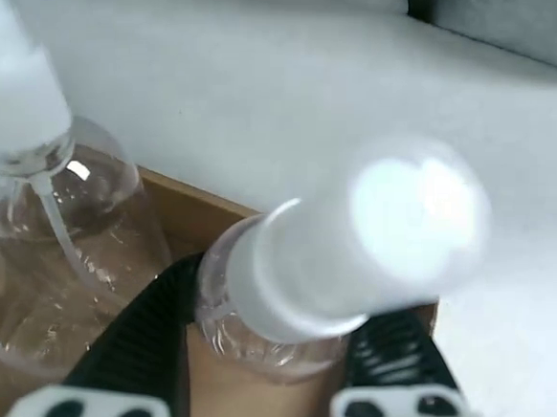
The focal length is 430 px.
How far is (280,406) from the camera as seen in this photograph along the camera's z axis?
171mm

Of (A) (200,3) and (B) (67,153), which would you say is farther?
(A) (200,3)

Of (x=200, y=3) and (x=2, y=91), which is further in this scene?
(x=200, y=3)

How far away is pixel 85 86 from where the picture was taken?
0.242 metres

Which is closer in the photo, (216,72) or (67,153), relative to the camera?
(67,153)

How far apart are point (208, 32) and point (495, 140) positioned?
0.182m

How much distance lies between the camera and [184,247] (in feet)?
0.626

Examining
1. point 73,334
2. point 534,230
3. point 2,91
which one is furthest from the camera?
point 534,230

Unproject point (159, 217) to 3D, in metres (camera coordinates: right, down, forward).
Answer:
(-0.050, 0.004, 0.179)

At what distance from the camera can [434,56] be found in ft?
0.897

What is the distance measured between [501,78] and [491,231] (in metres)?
0.107

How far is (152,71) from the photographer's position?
25.0cm

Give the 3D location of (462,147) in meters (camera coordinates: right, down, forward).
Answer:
(0.104, -0.034, 0.245)

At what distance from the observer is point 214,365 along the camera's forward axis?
0.575 ft

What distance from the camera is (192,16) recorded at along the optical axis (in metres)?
0.271

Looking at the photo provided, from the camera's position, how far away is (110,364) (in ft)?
0.279

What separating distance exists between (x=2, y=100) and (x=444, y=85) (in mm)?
242

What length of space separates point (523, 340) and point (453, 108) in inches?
5.27

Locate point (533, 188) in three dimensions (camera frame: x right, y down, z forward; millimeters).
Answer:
(140, -11, 238)

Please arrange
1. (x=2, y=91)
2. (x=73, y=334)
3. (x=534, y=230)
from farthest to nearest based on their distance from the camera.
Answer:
(x=534, y=230) → (x=73, y=334) → (x=2, y=91)

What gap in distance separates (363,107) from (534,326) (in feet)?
0.470

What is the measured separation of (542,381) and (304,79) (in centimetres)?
19.5

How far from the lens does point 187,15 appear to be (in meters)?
0.271
